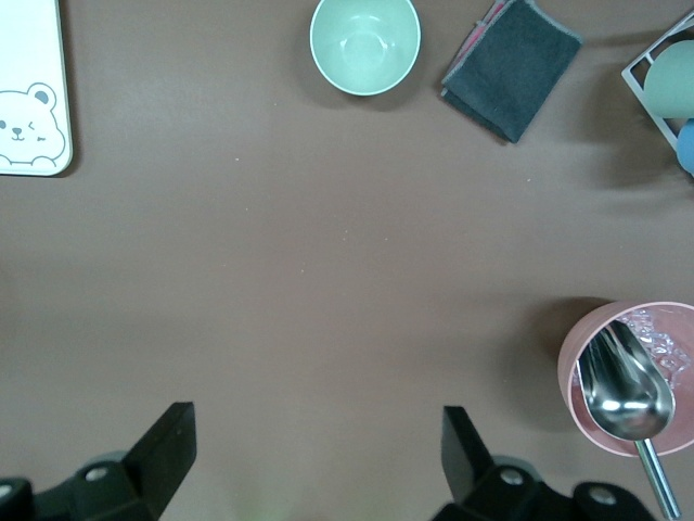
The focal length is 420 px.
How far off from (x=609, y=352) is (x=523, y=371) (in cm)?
11.3

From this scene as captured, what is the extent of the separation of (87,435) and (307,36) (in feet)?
2.074

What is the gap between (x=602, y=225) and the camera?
0.544m

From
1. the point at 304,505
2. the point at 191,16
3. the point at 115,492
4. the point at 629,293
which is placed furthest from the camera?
the point at 304,505

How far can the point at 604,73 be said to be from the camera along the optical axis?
509mm

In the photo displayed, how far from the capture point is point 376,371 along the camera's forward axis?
586mm

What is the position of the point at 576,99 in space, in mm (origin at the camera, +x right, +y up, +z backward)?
(280, 202, -515)

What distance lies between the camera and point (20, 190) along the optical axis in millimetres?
540

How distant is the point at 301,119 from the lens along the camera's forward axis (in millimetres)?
522

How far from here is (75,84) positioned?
51.5 centimetres

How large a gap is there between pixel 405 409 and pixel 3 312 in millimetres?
574

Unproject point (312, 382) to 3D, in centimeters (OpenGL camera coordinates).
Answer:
(-5.2, -16.9, -59.0)

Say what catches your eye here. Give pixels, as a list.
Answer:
- pink bowl (685, 415)

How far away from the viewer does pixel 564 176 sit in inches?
20.98

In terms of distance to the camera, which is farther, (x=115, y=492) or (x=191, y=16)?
(x=191, y=16)

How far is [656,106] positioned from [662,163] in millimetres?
92

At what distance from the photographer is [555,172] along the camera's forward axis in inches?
20.94

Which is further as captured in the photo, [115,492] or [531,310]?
[531,310]
